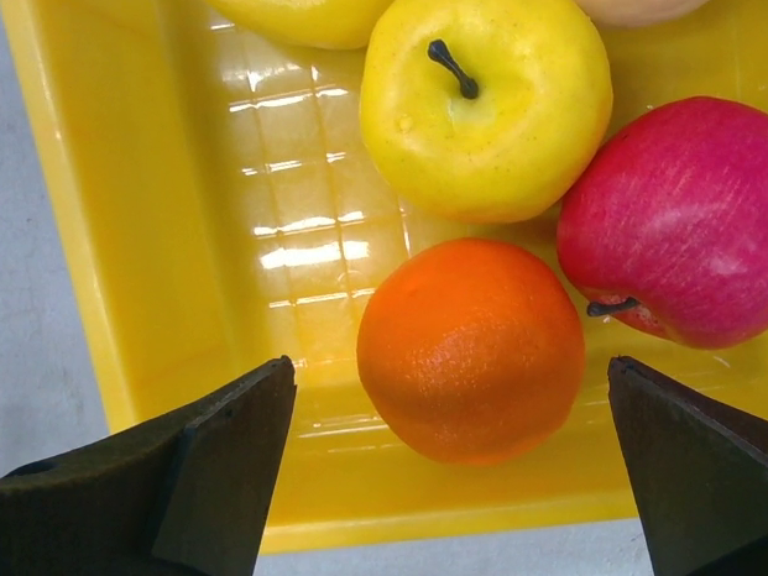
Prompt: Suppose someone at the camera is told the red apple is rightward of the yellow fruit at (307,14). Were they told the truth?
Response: Yes

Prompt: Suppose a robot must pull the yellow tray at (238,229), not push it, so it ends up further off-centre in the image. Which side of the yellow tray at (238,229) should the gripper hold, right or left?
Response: Left

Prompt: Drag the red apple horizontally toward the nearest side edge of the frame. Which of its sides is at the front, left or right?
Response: Right

